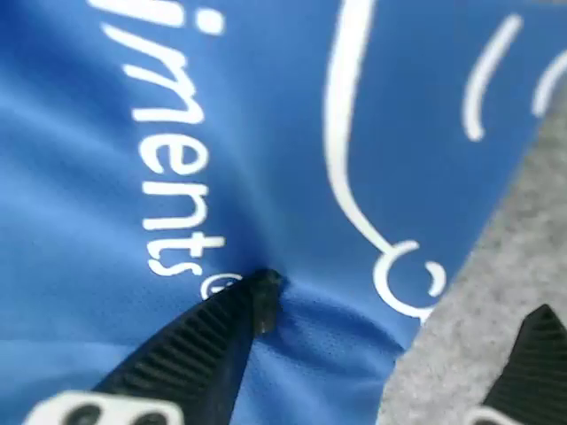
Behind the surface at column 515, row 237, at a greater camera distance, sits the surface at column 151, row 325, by 0.024 metres.
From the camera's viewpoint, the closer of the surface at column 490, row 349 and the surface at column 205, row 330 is the surface at column 205, row 330.
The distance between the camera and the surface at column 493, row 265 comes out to 0.123 metres.
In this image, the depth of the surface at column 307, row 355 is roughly 0.142 metres.
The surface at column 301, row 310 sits 0.134 metres from the camera.
